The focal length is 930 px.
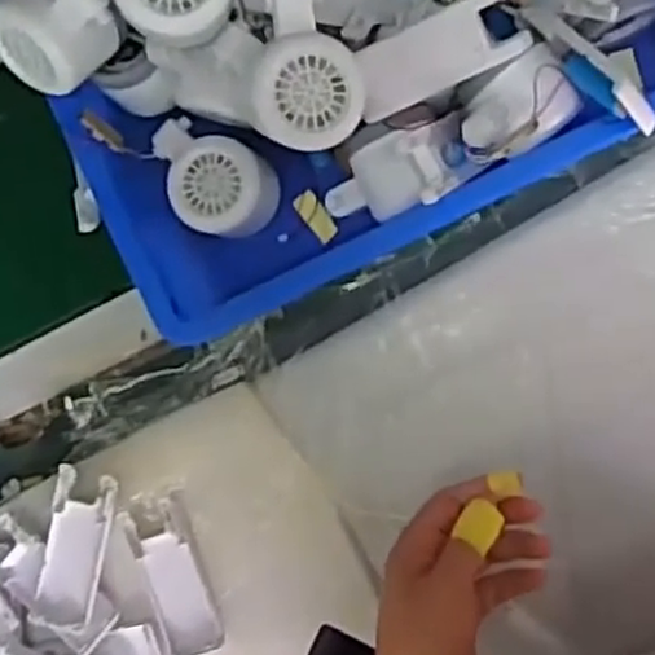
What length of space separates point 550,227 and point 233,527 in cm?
27.9

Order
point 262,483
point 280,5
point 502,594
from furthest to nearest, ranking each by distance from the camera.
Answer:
point 262,483 > point 502,594 > point 280,5

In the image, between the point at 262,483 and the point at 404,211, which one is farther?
the point at 262,483

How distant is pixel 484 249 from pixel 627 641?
0.844 feet

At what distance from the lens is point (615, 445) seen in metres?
0.568

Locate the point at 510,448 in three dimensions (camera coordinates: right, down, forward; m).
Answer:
(0.116, 0.076, 0.574)

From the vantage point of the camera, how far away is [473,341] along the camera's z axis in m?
0.578

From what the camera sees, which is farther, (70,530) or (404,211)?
(70,530)

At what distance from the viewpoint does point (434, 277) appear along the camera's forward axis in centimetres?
58.2

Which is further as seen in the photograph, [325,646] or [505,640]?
[505,640]

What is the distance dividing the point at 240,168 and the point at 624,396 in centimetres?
27.4

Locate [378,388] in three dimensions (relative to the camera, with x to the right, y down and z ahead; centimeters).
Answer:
(3.3, 3.9, 58.9)

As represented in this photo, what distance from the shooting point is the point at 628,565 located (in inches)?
22.08

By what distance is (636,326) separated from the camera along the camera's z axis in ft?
1.854

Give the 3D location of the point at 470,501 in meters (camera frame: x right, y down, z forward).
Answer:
(0.078, 0.095, 0.499)

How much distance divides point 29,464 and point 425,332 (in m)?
0.284

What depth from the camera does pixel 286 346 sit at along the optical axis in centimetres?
60.4

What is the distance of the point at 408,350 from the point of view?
0.586 m

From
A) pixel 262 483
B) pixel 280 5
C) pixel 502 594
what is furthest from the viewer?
pixel 262 483

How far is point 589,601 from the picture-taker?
0.561 meters

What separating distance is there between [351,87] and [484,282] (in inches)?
6.54

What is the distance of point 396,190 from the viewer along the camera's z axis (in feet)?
1.737

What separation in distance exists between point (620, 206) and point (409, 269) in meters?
0.137
